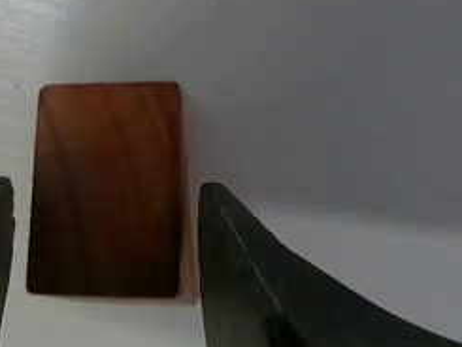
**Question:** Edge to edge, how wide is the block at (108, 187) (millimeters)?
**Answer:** Approximately 29 millimeters.

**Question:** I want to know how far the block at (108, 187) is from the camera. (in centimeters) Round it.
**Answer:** It's about 14 centimeters away.

